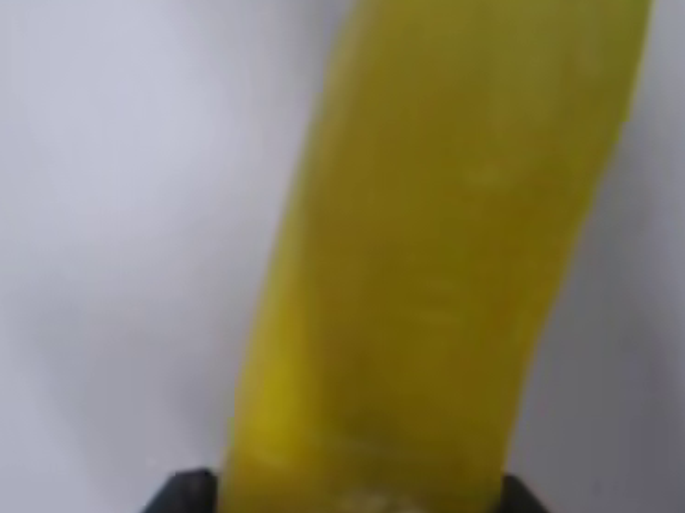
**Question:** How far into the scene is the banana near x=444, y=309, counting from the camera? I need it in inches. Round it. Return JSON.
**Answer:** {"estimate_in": 4}

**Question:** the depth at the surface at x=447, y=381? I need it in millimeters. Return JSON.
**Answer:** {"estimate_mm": 105}

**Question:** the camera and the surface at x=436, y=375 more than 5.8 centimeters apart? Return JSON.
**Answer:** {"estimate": true}

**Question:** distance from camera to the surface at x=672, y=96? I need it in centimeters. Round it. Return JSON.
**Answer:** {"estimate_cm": 18}

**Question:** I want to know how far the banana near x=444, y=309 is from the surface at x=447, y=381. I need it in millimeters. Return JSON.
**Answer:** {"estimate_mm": 8}

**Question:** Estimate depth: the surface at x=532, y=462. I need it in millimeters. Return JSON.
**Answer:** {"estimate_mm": 195}

